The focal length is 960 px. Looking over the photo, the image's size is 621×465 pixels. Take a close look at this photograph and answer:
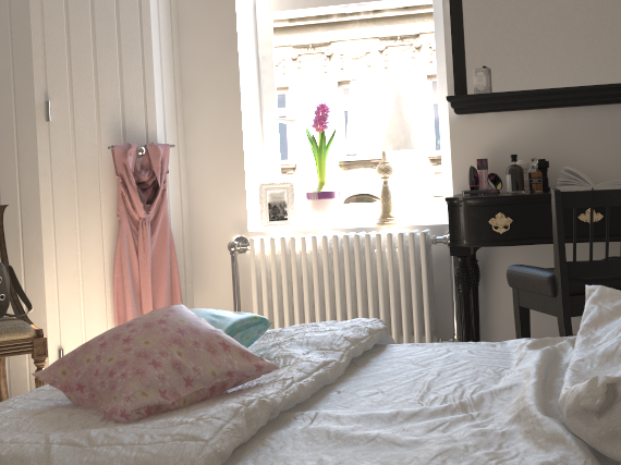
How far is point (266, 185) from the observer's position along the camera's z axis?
14.5 feet

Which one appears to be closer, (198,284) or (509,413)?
(509,413)

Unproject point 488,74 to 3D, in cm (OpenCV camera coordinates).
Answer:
(75, -67, 400)

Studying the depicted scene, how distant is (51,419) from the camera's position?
1.90 metres

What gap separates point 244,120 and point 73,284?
106 centimetres

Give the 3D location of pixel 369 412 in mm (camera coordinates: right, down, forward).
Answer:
(113, 340, 1854)

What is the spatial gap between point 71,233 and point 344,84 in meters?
1.42

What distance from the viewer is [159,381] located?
1884mm

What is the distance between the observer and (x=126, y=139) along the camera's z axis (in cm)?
414

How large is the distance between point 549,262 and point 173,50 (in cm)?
193

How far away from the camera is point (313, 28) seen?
4510mm

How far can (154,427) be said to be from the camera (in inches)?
68.1

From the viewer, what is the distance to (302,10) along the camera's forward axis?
4.52 m

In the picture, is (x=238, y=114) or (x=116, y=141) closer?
(x=116, y=141)

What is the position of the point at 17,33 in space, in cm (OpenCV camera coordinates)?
(-121, -83, 396)

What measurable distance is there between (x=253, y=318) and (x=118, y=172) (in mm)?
1866

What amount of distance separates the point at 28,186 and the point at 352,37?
5.28 feet

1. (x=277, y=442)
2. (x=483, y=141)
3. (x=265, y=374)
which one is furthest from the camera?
(x=483, y=141)

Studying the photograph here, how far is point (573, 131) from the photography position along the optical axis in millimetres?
3955

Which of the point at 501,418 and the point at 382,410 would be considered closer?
the point at 501,418

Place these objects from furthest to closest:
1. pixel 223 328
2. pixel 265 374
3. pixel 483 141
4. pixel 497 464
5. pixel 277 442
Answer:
pixel 483 141
pixel 223 328
pixel 265 374
pixel 277 442
pixel 497 464

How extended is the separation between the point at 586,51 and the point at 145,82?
188cm

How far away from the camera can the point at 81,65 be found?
159 inches
